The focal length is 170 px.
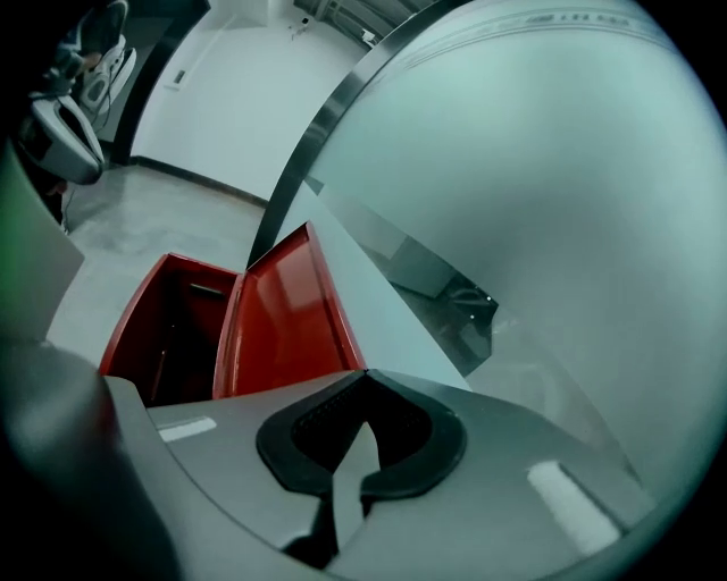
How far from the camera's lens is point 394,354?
11.4 centimetres

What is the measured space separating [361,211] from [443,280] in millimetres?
142

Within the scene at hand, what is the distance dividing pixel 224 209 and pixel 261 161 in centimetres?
107.1

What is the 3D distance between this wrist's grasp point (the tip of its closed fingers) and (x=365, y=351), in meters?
0.030

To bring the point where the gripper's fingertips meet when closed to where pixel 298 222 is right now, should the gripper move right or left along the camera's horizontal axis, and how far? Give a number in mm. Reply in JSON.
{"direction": "left", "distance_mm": 192}

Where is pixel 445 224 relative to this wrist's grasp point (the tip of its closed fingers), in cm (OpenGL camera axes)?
(6.4, 9.7, -0.1)

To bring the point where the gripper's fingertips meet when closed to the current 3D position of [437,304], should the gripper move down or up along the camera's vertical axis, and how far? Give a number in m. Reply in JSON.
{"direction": "up", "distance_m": 0.043}

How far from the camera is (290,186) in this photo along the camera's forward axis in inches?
30.96

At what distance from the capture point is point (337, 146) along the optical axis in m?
0.427

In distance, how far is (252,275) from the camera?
35.9 centimetres

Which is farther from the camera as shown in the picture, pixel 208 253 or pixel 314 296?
pixel 208 253

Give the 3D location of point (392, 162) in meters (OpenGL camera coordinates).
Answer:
(0.034, 0.151, -0.178)

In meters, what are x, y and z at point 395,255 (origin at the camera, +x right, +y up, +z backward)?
(0.026, 0.026, -0.138)

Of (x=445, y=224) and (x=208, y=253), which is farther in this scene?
(x=208, y=253)

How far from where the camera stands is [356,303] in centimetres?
16.1

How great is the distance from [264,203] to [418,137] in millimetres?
3204

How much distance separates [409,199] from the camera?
141mm

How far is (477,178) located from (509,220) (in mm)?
42

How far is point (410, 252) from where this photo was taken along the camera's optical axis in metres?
0.127

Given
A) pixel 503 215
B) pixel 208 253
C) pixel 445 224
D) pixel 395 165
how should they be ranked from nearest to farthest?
pixel 503 215
pixel 445 224
pixel 395 165
pixel 208 253

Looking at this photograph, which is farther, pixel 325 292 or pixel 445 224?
pixel 325 292

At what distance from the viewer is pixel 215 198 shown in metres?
1.816

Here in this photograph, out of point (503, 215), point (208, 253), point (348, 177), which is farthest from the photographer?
point (208, 253)

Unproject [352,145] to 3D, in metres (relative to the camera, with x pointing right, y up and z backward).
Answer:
(-0.025, 0.321, -0.320)

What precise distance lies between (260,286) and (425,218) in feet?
1.068

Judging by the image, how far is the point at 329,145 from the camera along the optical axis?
0.546 meters

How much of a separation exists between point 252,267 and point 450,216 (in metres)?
0.408
